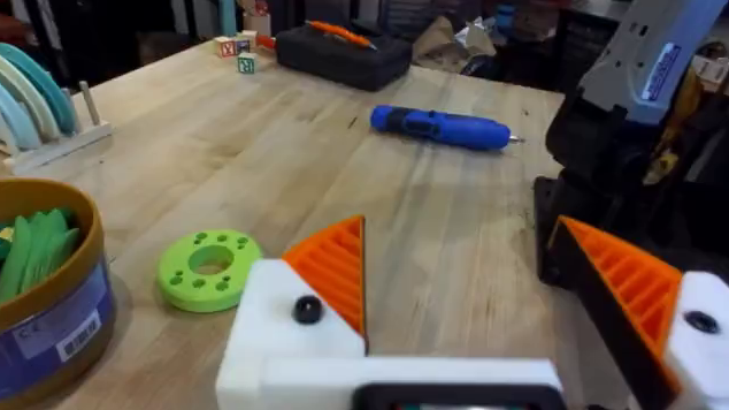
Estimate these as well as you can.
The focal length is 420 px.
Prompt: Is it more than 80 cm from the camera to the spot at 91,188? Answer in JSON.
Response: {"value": false}

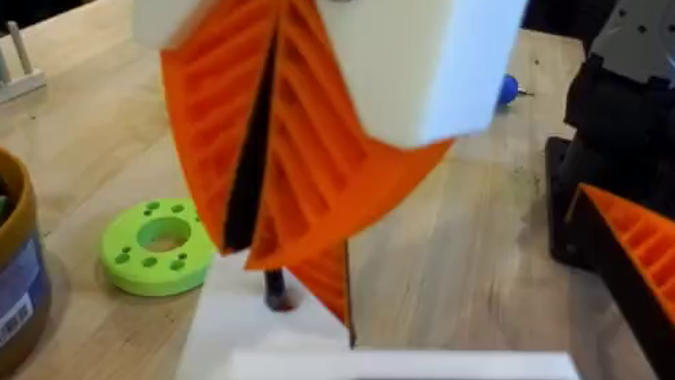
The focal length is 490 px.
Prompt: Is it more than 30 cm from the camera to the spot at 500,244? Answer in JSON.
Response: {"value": true}

